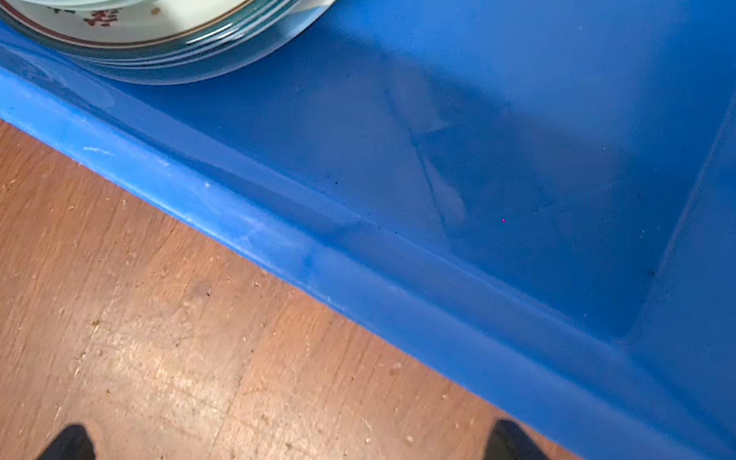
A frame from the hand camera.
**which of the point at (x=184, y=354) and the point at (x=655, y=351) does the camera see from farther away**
the point at (x=184, y=354)

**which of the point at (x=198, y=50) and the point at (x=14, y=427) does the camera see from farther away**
the point at (x=14, y=427)

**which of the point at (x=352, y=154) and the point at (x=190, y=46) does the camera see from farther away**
the point at (x=352, y=154)

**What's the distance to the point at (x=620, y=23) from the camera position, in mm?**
205 mm

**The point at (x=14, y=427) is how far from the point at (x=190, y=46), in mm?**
189 mm

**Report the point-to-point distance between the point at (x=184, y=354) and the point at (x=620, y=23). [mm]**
208 mm

